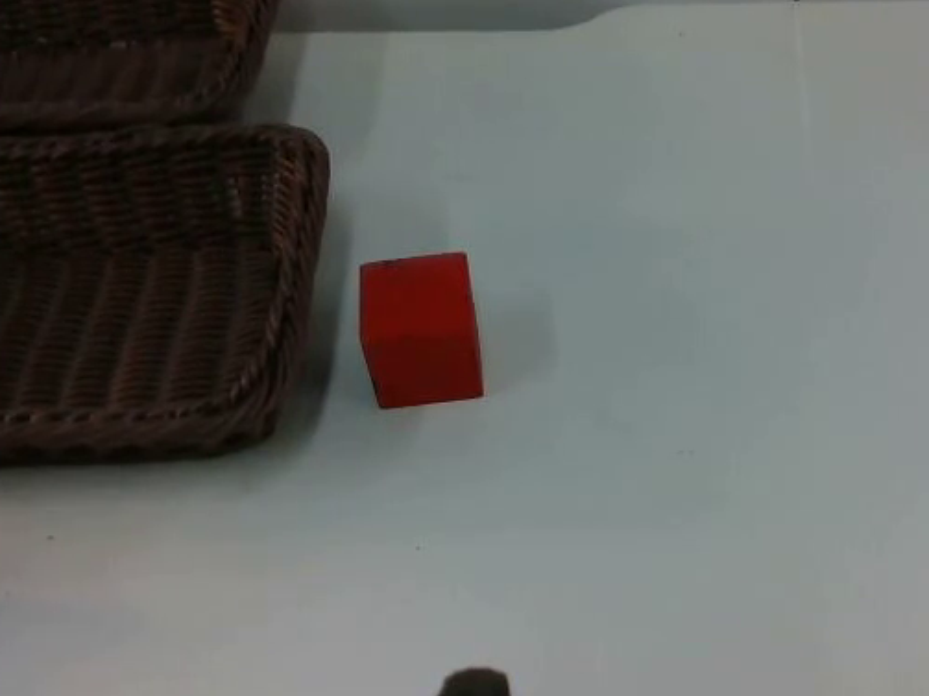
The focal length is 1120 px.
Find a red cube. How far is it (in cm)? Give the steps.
Location: (418, 318)
Edges: (409, 259), (427, 402)
Size in the image = sqrt((427 - 409)**2 + (402 - 259)**2) = 144 px
Physical size ~ 6.5 cm
Depth = focal length * physical size / size in the image = 1120 * 6.5 / 144 = 50.6 cm
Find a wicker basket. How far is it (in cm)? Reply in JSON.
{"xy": [146, 257], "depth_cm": 57.5}
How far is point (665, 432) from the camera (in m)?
0.500
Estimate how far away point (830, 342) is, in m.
0.529
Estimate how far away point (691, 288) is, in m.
0.558
